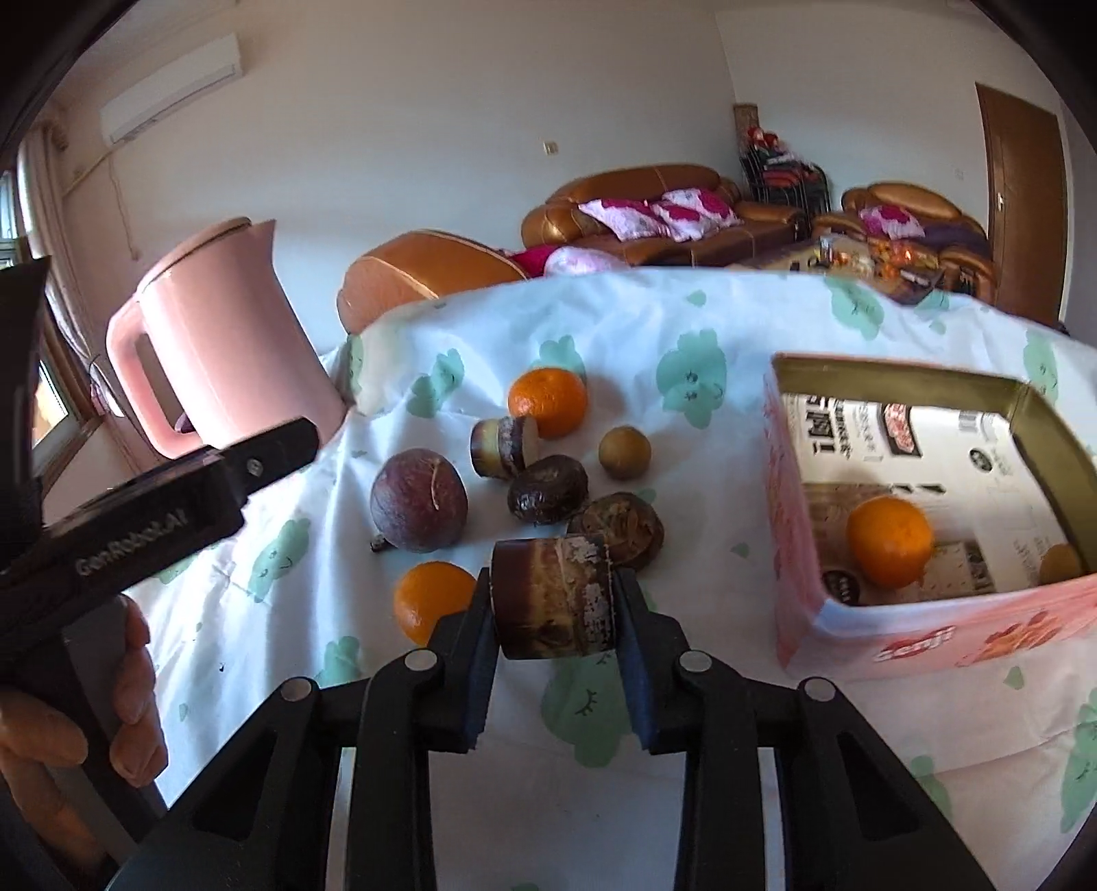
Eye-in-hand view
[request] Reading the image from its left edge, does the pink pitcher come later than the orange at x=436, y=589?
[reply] No.
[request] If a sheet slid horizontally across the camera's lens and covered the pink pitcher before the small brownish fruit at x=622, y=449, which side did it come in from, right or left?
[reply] Left.
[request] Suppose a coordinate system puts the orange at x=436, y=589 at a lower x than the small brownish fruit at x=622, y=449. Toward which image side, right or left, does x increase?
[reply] Right.
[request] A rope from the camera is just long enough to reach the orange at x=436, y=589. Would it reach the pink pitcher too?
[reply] No.
